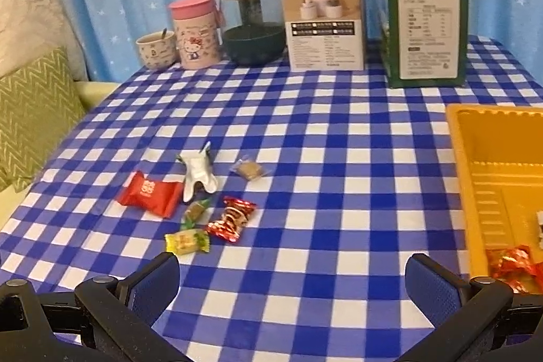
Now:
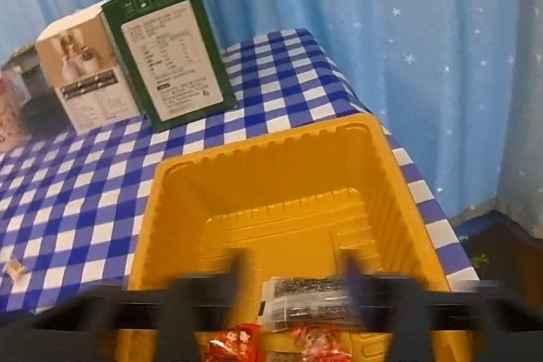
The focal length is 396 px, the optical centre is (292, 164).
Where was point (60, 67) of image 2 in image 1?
[300, 4]
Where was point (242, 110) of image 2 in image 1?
[470, 90]
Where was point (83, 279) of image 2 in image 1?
[347, 190]
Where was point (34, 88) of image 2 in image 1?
[249, 17]
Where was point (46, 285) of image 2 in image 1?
[298, 190]
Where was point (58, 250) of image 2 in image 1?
[304, 162]
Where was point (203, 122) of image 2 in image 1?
[436, 90]
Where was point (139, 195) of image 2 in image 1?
[395, 132]
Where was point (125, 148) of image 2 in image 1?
[359, 92]
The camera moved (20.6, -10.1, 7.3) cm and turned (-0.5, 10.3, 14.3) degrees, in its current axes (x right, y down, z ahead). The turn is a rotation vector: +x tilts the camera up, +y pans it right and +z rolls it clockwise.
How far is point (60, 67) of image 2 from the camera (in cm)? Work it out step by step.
Same point in image 1: (300, 4)
Lens distortion: too large to triangulate
Estimated depth ~ 53.8 cm
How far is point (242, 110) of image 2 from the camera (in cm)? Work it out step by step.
Same point in image 1: (470, 90)
Lens distortion: too large to triangulate
Estimated depth ~ 53.2 cm
